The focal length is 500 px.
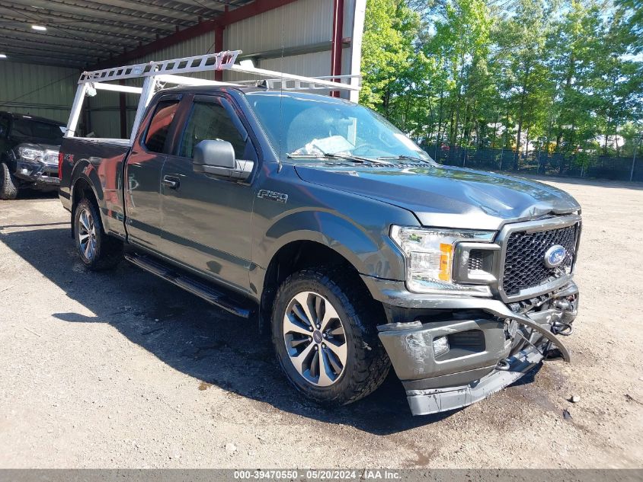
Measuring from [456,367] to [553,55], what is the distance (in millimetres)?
37653

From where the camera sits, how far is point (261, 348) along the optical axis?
4070mm

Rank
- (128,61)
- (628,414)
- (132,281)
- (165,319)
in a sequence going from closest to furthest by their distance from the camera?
(628,414)
(165,319)
(132,281)
(128,61)

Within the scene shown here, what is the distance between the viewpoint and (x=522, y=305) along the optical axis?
9.60ft

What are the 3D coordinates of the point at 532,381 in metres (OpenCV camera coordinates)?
(1.54, 1.02, 3.64)

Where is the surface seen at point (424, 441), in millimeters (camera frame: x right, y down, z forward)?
(598, 1160, 2889)

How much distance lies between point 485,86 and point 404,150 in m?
36.6

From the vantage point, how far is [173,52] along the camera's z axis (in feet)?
61.6

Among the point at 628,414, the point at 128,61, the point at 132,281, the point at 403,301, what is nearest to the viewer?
the point at 403,301

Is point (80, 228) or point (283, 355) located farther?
point (80, 228)

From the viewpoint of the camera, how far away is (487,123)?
40042 millimetres

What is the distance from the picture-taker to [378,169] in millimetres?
3399

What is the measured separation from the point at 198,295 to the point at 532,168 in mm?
32537

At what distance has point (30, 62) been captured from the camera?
25489mm

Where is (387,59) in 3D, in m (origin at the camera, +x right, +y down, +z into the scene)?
(4.17, -11.53, 31.61)

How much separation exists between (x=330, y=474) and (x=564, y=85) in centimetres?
3743

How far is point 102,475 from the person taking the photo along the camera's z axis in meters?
2.50

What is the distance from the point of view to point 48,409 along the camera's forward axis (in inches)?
120

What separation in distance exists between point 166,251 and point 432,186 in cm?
259

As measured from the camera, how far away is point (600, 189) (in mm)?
21244

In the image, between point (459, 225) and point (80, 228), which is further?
point (80, 228)

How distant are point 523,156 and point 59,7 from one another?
28301 mm
